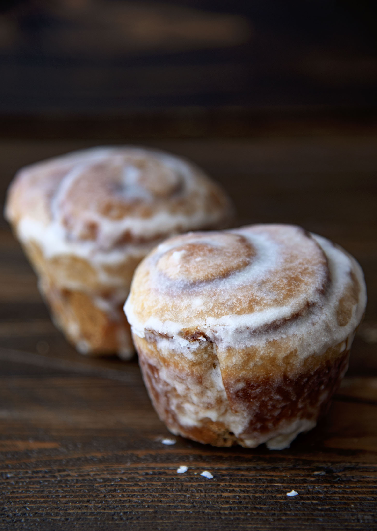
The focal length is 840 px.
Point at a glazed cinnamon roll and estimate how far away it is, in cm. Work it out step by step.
Location: (245, 330)
Edges: (148, 386), (358, 267)
Size in pixels = sqrt((358 - 148)**2 + (386 - 267)**2) = 241 px
Real size ~ 8.2 cm
Distance = focal length * real size / size in pixels = 840 * 8.2 / 241 = 28.6 cm
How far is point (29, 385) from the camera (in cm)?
36.0
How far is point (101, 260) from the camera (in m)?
0.348
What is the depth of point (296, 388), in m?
0.282
